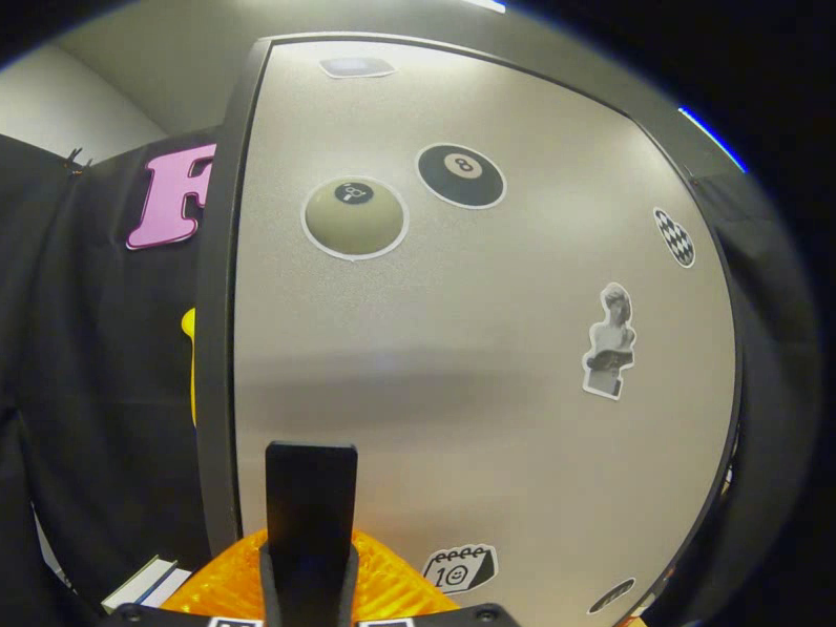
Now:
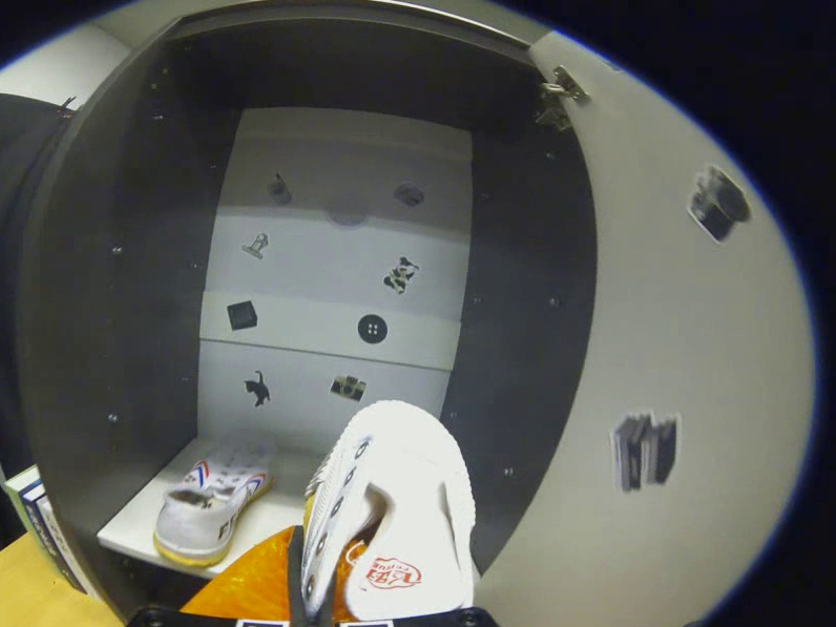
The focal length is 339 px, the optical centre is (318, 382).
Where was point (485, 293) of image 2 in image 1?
hidden
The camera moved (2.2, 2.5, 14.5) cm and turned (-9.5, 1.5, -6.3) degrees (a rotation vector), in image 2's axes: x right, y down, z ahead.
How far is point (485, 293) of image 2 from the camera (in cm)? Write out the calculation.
Same point in image 1: hidden, so can't triangulate
Depth by eye ≈ 33.2 cm
